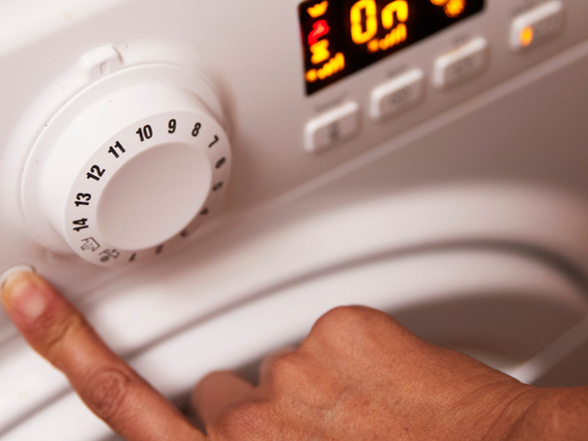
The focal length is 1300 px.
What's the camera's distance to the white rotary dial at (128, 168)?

roughly 0.378 meters

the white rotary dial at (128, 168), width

roughly 0.061 meters

